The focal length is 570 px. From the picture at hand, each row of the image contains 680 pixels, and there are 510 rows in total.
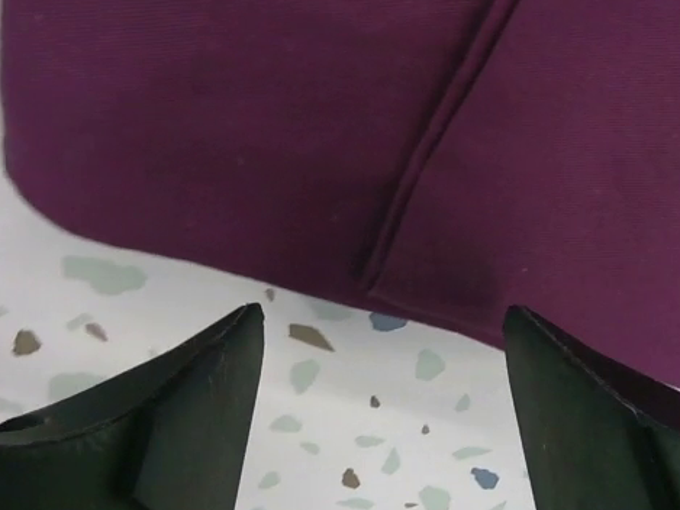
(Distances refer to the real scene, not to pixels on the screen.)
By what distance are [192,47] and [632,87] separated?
4.24 inches

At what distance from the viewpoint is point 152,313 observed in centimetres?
19.7

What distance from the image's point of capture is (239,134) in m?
0.15

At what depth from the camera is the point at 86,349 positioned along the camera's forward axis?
206 millimetres

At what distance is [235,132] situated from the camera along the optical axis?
0.15 m

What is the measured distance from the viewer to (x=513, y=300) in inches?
6.47

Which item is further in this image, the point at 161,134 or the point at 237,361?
the point at 161,134

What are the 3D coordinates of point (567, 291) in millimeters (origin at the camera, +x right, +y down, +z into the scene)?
(67, 11, 163)

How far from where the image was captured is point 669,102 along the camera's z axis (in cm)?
13.4

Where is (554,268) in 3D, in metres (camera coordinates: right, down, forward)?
(0.062, 0.004, 0.159)

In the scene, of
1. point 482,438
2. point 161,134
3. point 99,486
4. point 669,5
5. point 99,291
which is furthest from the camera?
point 482,438

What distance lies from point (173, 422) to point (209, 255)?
8.3cm

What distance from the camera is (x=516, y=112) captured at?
5.44 inches

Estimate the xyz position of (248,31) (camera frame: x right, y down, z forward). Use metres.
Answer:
(-0.022, -0.054, 0.138)

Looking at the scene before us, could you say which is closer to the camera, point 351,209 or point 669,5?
point 669,5

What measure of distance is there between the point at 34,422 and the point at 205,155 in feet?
0.30

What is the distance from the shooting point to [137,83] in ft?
0.47

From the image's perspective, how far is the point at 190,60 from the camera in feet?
0.46

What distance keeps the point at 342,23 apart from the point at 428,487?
18.8cm

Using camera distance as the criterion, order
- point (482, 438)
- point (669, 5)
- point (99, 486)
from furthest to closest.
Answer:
point (482, 438), point (669, 5), point (99, 486)

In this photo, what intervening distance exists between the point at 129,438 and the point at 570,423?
2.68 inches

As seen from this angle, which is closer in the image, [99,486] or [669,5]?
[99,486]

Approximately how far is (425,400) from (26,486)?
174 millimetres
